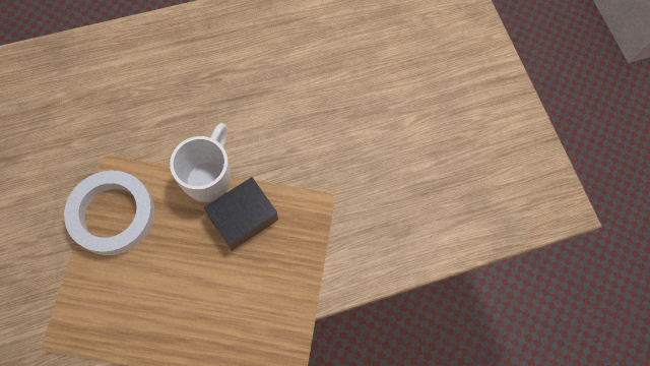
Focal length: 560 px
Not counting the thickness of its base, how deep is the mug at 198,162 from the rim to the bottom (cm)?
roughly 7cm
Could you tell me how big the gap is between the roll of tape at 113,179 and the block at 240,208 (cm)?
roughly 7cm
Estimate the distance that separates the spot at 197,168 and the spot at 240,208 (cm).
roughly 10cm
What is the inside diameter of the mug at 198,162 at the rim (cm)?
roughly 7cm
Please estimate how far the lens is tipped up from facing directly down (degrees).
roughly 20°
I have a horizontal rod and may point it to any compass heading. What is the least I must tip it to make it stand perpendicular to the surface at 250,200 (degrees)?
roughly 90°
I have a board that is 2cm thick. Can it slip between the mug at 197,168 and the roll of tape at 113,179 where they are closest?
yes
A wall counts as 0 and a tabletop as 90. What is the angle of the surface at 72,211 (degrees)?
roughly 90°
